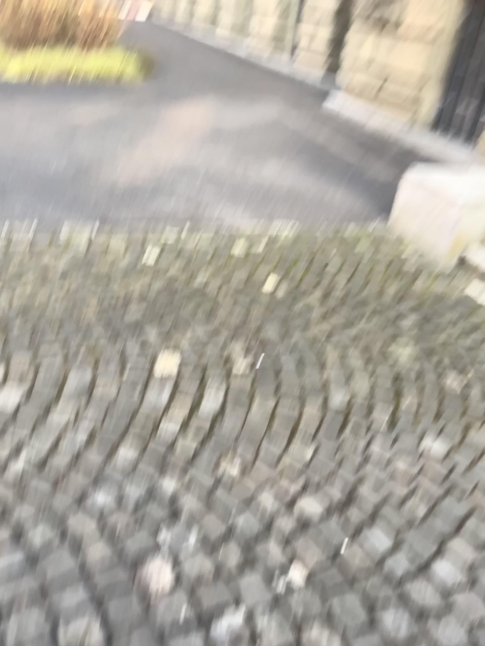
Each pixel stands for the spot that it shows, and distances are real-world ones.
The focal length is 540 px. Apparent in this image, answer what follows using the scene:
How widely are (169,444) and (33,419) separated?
0.46m

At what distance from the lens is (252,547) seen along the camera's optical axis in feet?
4.85

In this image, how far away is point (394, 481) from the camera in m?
1.74

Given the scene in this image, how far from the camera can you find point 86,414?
184 cm

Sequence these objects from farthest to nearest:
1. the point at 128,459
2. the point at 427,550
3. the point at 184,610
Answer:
1. the point at 128,459
2. the point at 427,550
3. the point at 184,610

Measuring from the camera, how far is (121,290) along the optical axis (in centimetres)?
256

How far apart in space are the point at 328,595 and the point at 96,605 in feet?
1.97

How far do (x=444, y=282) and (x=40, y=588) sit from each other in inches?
89.9

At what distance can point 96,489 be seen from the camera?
1.58m

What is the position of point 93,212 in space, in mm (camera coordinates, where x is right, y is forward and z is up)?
(-1139, 4125, 801)

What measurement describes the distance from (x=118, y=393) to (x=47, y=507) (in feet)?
1.66

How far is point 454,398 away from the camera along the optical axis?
1.92m

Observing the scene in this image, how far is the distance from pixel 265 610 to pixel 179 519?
0.35 meters

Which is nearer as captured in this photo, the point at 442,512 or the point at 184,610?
the point at 184,610

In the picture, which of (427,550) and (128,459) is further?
(128,459)

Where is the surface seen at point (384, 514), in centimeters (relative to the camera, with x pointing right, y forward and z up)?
(44, 164, -61)

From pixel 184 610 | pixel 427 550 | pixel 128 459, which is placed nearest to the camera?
pixel 184 610

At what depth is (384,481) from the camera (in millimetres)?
1737

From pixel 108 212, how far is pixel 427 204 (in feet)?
7.71

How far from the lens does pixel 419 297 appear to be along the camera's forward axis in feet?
9.02

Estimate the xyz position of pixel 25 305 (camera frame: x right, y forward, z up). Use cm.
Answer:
(-95, 235, 5)

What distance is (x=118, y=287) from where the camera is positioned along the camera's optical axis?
101 inches
